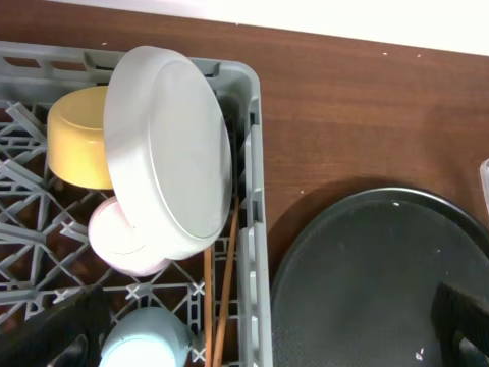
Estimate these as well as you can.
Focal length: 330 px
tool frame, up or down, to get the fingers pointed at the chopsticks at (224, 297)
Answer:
down
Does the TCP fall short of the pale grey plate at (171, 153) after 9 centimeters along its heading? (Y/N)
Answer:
Y
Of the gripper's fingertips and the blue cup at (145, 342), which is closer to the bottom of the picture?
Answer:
the blue cup at (145, 342)
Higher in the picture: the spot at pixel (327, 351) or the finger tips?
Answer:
the finger tips
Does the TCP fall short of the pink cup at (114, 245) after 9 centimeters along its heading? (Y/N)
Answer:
Y
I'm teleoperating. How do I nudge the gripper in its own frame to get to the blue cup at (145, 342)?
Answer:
left: 95 millimeters, down: 142 millimeters, forward: 98 millimeters
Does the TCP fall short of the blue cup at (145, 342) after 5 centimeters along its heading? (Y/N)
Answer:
Y
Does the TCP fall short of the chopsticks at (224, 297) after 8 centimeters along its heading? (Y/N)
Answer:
Y
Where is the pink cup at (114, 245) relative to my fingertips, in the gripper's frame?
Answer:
left: 124 millimeters, down: 85 millimeters, forward: 140 millimeters
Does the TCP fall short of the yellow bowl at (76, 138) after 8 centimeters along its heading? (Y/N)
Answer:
Y
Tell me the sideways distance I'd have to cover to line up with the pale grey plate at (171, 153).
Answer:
left: 73 millimeters
